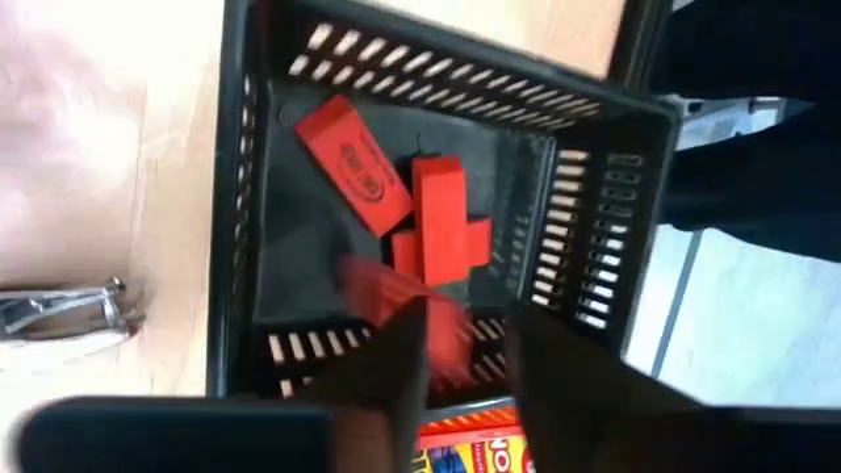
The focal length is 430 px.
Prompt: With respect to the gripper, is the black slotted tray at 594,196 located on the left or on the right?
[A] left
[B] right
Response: B

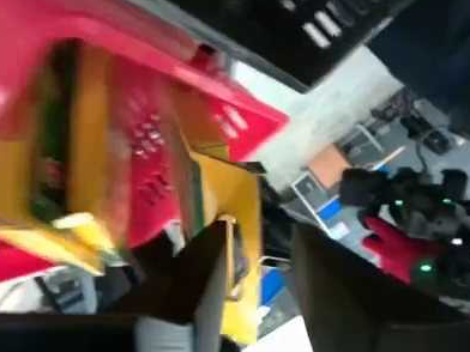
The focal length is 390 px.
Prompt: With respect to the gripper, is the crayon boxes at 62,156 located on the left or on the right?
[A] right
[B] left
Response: B

